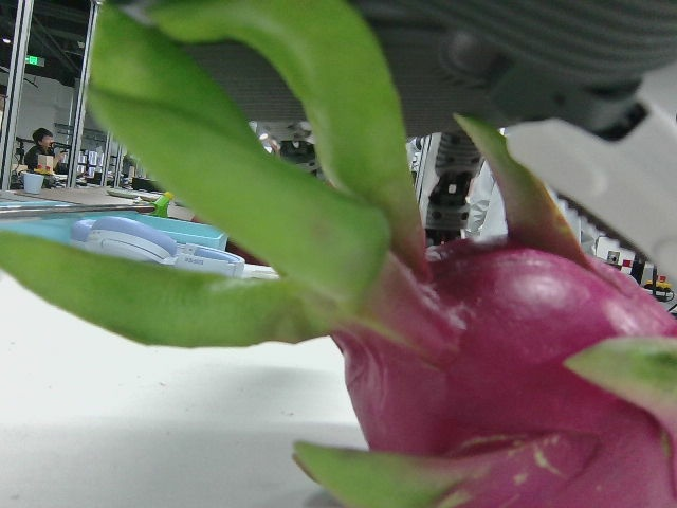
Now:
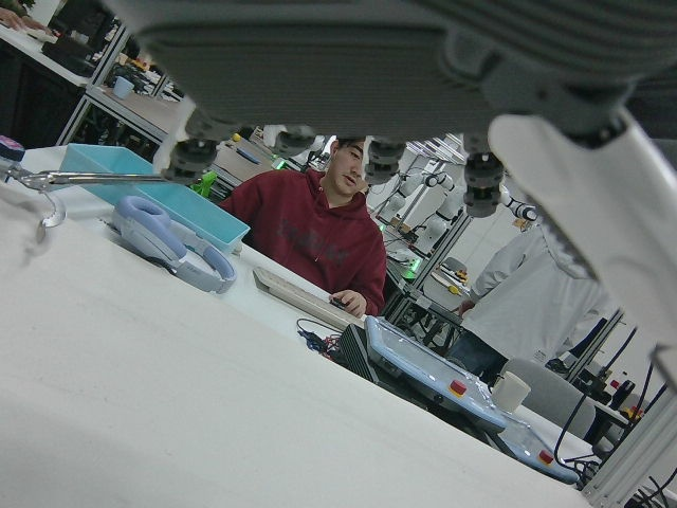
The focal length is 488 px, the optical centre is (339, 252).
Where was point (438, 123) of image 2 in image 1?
on the gripper
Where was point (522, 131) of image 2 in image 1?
moved
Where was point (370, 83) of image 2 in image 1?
moved
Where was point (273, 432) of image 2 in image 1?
hidden
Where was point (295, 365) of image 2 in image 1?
hidden
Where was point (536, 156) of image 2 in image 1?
moved
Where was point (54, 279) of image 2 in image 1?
[24, 290]
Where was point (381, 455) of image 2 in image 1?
hidden
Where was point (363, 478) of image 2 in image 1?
hidden
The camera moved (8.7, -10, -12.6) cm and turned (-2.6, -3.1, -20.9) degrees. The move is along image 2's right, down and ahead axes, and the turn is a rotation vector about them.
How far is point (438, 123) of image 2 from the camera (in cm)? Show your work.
In image 1: it moves with the camera, so can't triangulate
Depth ≈ 10.6 cm
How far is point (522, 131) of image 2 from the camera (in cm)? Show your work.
In image 1: it moved, so can't triangulate
Depth ≈ 8.9 cm
